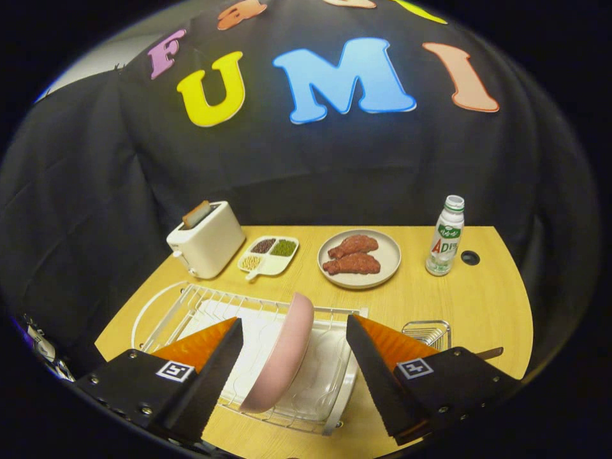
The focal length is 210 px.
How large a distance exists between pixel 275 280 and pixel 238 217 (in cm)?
41.6

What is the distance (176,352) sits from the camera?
7.7 cm

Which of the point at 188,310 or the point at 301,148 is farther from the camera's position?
the point at 301,148

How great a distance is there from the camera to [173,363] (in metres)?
0.06

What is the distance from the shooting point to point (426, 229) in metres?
0.56

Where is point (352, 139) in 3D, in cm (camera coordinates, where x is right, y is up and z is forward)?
(13.2, 29.1, 53.2)

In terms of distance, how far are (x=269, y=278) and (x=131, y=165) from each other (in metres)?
0.95

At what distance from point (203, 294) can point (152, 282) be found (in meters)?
0.32

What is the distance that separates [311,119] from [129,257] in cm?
106.3

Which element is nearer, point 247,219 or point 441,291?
point 441,291

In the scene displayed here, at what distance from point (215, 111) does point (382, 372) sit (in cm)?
81.3

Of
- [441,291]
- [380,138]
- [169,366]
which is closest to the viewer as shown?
[169,366]

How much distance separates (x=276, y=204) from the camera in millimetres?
731

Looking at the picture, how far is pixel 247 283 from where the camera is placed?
20.11 inches

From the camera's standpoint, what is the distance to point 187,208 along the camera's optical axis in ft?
2.82

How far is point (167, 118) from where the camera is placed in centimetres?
59.9

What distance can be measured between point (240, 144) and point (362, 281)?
0.60 m

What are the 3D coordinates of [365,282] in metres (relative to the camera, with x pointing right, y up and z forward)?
(0.131, -0.132, 0.431)

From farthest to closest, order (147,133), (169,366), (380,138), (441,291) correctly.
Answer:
(147,133) > (380,138) > (441,291) > (169,366)

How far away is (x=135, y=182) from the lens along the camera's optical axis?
763 millimetres

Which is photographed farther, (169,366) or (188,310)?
(188,310)

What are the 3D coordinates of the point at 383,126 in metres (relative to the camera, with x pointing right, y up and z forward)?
(0.214, 0.326, 0.482)

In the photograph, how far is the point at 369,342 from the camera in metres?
0.10
